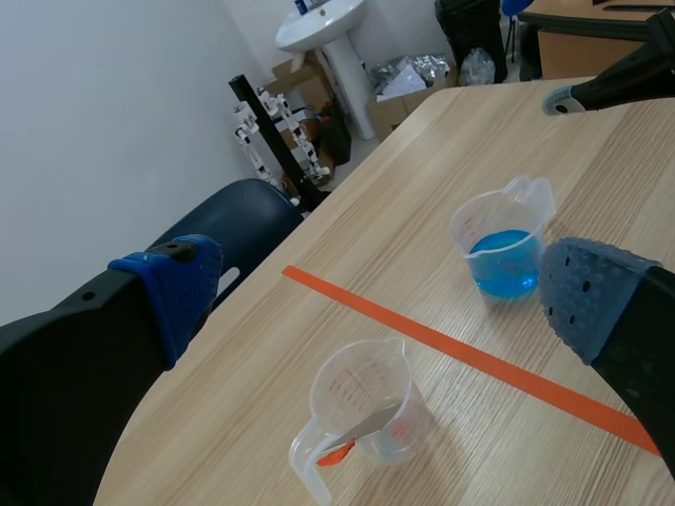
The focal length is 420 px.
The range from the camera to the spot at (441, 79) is 2.12 meters.
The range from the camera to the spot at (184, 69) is 1.76 meters.
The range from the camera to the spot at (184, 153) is 1.60 meters.
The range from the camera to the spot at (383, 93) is 2.25 meters.
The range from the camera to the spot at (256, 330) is 0.59 meters.
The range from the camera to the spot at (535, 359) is 0.39 meters.
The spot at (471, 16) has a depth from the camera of 2.02 meters.
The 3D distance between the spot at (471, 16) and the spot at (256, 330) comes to 2.07 meters.
